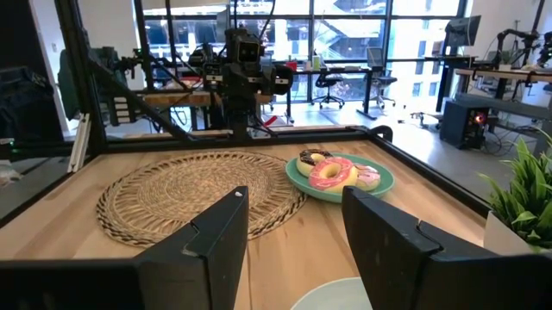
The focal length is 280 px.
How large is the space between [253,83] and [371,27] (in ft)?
13.523

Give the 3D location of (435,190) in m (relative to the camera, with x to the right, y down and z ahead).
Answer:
(0.294, 0.067, 0.512)

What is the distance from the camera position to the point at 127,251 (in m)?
0.362

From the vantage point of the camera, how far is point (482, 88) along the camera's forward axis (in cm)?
328.4

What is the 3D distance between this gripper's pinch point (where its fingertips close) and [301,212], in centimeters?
35.0

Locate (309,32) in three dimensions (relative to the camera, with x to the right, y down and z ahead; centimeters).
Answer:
(49.8, -176.6, 404.9)

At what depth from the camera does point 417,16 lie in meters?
3.963

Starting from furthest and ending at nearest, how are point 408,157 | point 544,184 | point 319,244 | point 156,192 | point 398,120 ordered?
point 398,120, point 408,157, point 156,192, point 319,244, point 544,184

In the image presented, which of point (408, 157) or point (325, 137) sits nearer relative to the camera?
point (408, 157)

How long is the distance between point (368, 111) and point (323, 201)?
13.446 ft

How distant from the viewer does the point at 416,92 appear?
428.0 centimetres

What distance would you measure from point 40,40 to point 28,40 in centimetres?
8.6

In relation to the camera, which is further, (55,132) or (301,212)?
(55,132)

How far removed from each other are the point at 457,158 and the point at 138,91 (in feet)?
9.199

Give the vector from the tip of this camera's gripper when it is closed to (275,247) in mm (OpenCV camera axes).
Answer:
(-9, 104, 258)

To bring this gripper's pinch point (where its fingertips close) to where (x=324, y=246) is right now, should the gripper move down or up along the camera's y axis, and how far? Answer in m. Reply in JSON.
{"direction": "down", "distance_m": 0.103}

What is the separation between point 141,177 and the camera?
56.9cm

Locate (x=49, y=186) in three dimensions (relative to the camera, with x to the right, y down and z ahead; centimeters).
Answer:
(-43.6, 6.2, 53.8)

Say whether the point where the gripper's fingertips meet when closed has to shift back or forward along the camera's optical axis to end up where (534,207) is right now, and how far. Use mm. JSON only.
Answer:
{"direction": "forward", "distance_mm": 149}

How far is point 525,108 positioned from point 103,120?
3350 mm

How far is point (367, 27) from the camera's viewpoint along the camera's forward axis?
405.2cm

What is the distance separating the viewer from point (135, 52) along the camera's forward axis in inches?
88.10

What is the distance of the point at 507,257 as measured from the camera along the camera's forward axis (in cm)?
4.1

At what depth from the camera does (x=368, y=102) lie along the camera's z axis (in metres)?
4.395

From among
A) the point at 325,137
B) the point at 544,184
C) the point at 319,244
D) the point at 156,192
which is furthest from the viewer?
the point at 325,137

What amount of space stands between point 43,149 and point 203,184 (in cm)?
49.3

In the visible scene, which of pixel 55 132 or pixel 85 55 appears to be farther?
pixel 55 132
